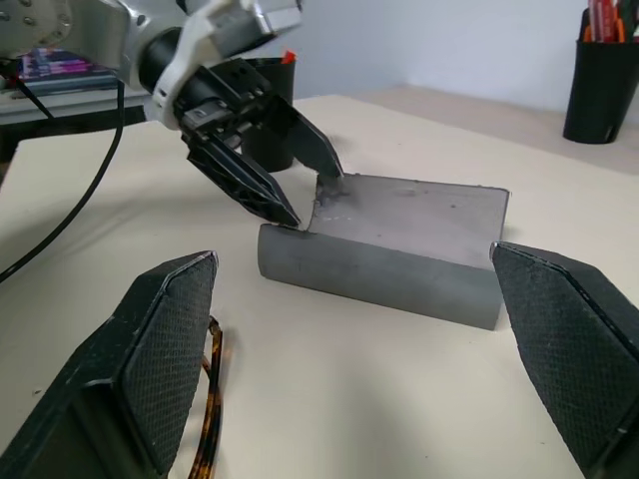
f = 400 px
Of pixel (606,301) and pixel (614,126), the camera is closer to pixel (606,301).
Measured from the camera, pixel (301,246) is 24.1 centimetres away.
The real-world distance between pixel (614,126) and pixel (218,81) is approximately 51.1 centimetres.
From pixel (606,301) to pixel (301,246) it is 18.4 centimetres.
